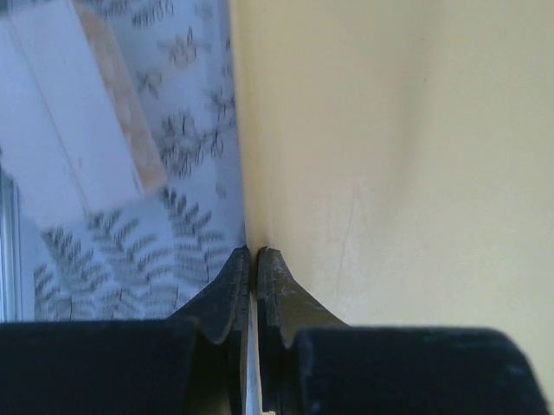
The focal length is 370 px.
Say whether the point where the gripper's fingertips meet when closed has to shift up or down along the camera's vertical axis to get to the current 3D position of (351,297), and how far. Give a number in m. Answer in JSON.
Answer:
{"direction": "down", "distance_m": 0.019}

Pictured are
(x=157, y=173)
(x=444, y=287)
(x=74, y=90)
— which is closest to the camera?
(x=74, y=90)

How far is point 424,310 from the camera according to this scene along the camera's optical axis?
163 mm

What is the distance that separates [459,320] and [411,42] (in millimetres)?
117

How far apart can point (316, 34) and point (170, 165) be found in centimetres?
7.4

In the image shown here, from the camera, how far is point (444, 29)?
0.446 ft

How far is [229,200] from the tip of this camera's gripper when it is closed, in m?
0.03

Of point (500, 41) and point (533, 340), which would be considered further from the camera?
point (533, 340)

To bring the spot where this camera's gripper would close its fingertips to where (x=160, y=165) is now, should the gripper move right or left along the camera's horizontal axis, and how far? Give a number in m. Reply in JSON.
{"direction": "left", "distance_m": 0.038}

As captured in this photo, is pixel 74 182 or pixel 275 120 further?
pixel 275 120

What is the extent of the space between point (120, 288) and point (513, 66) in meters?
0.18

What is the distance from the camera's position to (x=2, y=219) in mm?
149

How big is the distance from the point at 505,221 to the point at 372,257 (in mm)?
55

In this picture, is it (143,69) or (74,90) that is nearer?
(74,90)

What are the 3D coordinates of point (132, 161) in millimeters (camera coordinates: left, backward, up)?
(45, -115, 15)

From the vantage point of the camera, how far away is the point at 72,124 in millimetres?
112

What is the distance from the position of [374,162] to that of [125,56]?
102mm

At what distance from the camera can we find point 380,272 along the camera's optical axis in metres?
0.16

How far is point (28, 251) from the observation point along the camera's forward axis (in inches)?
6.00

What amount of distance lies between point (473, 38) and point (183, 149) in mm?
115

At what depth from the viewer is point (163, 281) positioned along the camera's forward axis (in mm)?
157

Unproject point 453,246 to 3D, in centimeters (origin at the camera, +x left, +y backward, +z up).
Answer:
(-7.2, -15.4, -1.6)

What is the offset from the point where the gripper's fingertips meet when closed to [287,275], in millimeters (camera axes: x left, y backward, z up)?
(-10, 41, 1)

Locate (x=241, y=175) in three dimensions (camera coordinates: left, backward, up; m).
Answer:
(0.014, -0.148, 0.013)

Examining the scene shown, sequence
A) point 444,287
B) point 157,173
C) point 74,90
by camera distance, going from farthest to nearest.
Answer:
1. point 444,287
2. point 157,173
3. point 74,90

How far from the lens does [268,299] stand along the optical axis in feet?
0.29

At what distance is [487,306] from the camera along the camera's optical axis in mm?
162
